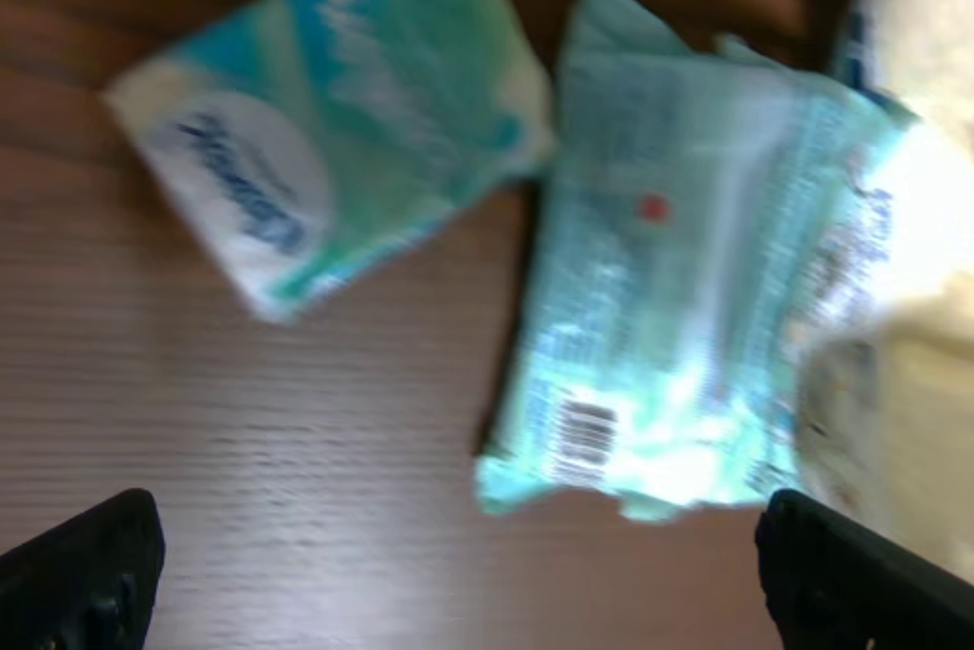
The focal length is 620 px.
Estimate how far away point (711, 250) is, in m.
0.132
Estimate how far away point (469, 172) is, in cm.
12.0
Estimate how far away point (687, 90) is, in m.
0.127
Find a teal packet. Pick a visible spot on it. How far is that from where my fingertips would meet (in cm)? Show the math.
Where the fingertips would meet: pixel (448, 526), depth ≈ 9.5 cm
Teal packet: pixel (328, 122), depth ≈ 11.5 cm
Forward = object depth − fingertip depth = 11.5 − 9.5 = 2.0 cm
Right of the fingertips ≈ -2.2 cm
Down from the fingertips ≈ -6.8 cm
Straight-line distance = √(forward² + right² + down²) = √(2.0² + (-2.2)² + (-6.8)²) = 7.4 cm
